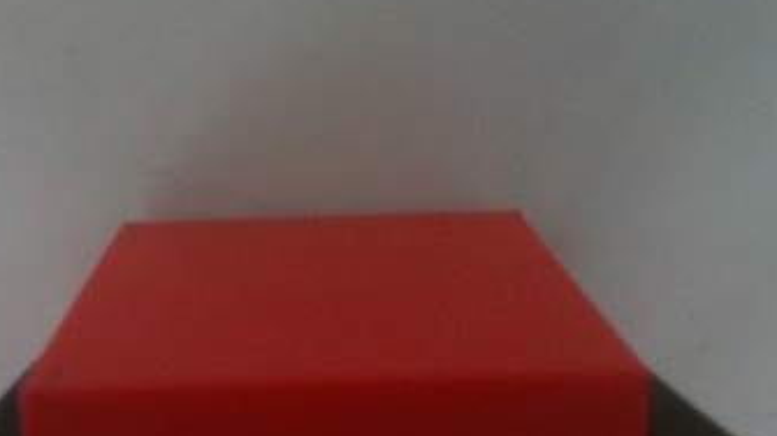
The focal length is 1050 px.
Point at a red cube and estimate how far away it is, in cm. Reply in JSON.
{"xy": [337, 393], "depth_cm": 8.6}
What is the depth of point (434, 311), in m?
0.102
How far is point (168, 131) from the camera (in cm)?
13.2
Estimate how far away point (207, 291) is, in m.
0.108
